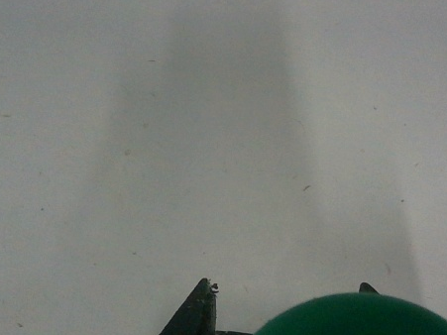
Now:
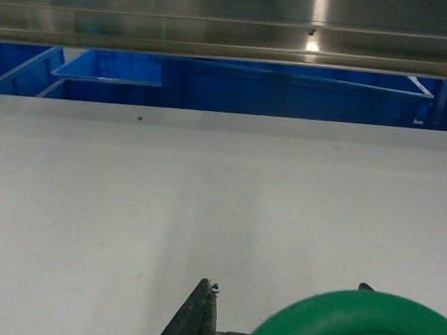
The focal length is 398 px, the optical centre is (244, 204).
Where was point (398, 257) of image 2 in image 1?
out of view
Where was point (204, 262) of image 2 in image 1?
[58, 285]
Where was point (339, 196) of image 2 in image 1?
[366, 68]
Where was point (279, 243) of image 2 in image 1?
[233, 210]
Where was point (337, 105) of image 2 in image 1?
out of view
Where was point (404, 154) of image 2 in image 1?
out of view
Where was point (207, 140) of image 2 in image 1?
out of view
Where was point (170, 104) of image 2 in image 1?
out of view
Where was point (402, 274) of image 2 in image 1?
out of view
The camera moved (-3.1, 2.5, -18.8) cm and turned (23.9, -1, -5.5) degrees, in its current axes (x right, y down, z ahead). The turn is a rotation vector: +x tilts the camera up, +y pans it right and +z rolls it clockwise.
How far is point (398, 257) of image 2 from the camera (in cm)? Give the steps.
In image 1: out of view, so can't triangulate
Depth ≈ 30.4 cm
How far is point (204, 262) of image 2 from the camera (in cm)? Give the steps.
In image 1: (58, 285)
Lens distortion: small
With the camera's turn undone = (58, 285) rotated by (-23.9, 1, 5.5) degrees = (15, 461)
Disparity in y = 461 − 262 = 199 px
Pixels from centre = 461 − 204 = 257 px
Depth = (focal length × move down − pixels from centre × move ahead) / disparity = (398 × 2.5 − 257 × (-18.8)) / 199 = (995 − (-4831.6)) / 199 = 5826.6 / 199 = 29.3 cm
